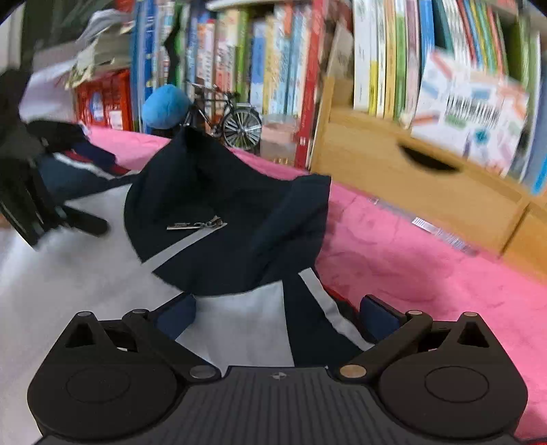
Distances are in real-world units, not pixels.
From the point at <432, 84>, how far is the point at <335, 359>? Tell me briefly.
About 24.4 centimeters apart.
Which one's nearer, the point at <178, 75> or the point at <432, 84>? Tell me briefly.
The point at <432, 84> is nearer.
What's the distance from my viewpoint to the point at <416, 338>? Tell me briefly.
It's about 6.9 centimeters away.
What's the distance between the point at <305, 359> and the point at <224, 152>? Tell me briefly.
20.3 centimeters
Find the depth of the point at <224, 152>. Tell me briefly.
It's roughly 24.4 centimeters from the lens.
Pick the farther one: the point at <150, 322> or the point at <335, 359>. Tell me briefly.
It's the point at <335, 359>.
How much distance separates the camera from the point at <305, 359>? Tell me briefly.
Looks like 11.6 centimeters.
